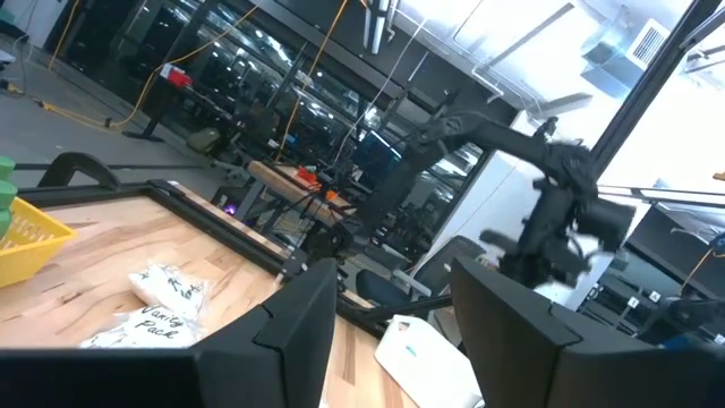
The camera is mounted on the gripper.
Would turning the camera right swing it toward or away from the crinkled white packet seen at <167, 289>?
away from
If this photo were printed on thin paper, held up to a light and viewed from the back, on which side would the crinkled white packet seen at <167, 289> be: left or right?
right
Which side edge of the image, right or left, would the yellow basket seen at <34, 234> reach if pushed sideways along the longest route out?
right
